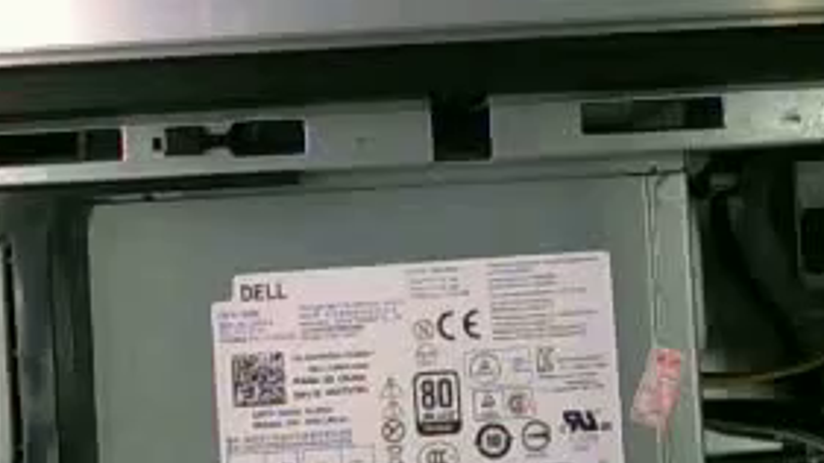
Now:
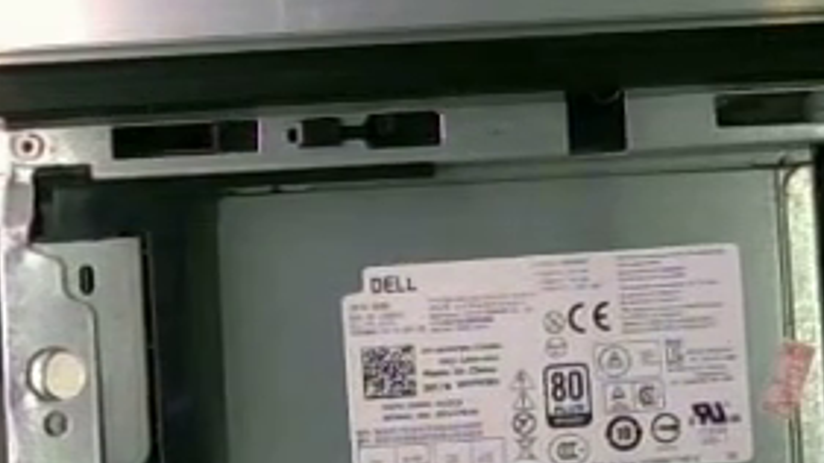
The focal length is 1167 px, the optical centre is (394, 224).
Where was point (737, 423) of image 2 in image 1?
[608, 431]
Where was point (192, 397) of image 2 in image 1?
[58, 404]
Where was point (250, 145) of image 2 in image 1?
[115, 153]
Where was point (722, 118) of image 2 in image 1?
[587, 126]
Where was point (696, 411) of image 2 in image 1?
[566, 419]
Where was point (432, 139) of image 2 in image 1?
[296, 147]
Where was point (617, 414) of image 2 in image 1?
[487, 422]
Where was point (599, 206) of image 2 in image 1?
[470, 214]
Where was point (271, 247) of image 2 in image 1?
[143, 255]
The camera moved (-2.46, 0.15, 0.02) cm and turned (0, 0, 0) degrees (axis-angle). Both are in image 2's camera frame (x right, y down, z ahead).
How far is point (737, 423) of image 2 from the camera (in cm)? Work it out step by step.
In image 1: (608, 431)
Lens distortion: small
Corrected for the turn = (608, 431) rotated by (0, 0, 0) degrees = (608, 431)
Disparity in x = 608 - 737 = -129 px
Pixels from centre = 608 - 394 = 214 px
Depth = (focal length * move right - pixels from centre * move ahead) / disparity = (1167 * (-2.46) - 214 * 0.02) / (-129) = (-2870.82 - 4.28) / (-129) = -2875.1 / (-129) = 22.3 cm
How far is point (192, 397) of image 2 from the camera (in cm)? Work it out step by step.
In image 1: (58, 404)
Lens distortion: small
Corrected for the turn = (58, 404) rotated by (0, 0, 0) degrees = (58, 404)
Disparity in x = 58 - 192 = -134 px
Pixels from centre = 58 - 394 = -336 px
Depth = (focal length * move right - pixels from centre * move ahead) / disparity = (1167 * (-2.46) - (-336) * 0.02) / (-134) = (-2870.82 - (-6.72)) / (-134) = -2864.1 / (-134) = 21.4 cm
